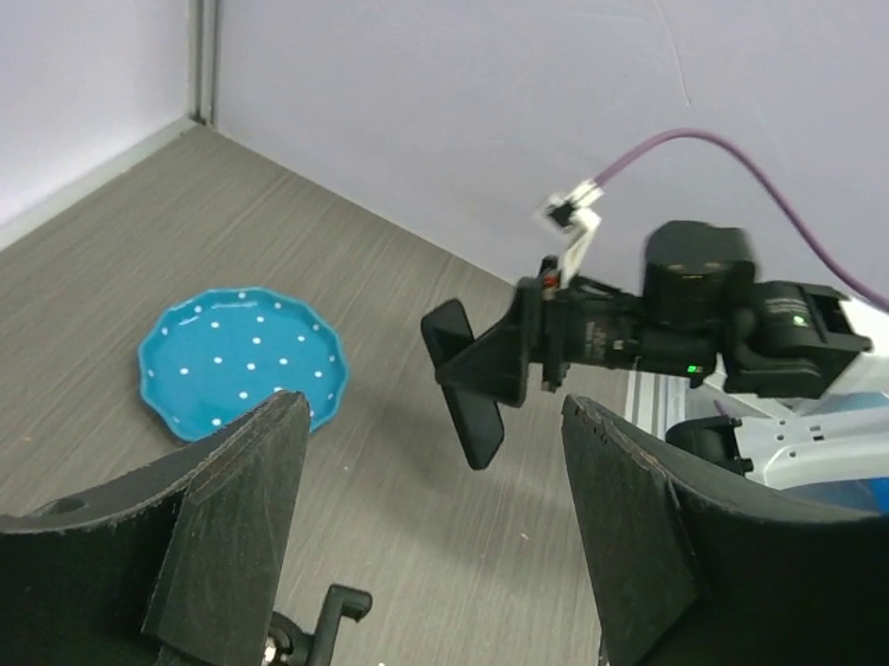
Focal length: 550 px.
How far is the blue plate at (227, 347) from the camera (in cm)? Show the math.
True size ≈ 19.3 cm
Edge pixels: (140, 370), (342, 353)
Apparent size = √((342 - 140)² + (370 - 353)²) = 203 px
Distance from the camera = focal length × true size / apparent size = 550 × 19.3 / 203 = 52.3 cm
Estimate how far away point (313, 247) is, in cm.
70.1
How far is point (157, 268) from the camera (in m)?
0.600
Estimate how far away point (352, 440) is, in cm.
55.3
